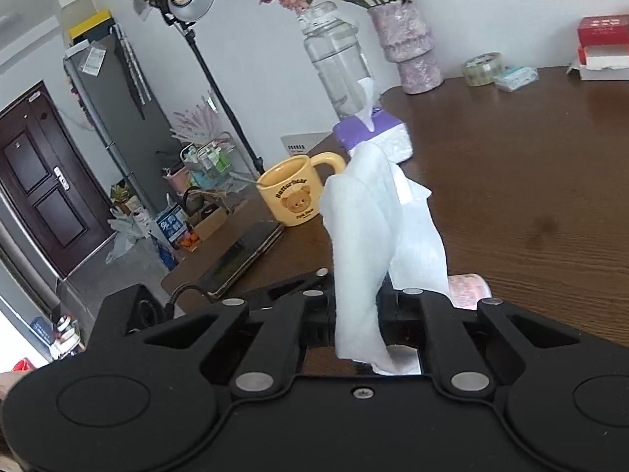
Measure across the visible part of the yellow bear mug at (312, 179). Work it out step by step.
Physical size ≈ 13.6 cm
Opposite edges: (268, 207), (344, 160)
Size in pixels = √((344 - 268)² + (207 - 160)²) = 89 px
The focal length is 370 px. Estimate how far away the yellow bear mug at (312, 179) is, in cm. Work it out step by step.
Depth = focal length · physical size / size in pixels = 370 · 13.6 / 89 = 56.5 cm
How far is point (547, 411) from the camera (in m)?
0.044
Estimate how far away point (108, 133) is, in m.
2.266
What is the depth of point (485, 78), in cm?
73.2
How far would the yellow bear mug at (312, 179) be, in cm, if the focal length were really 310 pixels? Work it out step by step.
Depth = focal length · physical size / size in pixels = 310 · 13.6 / 89 = 47.4 cm
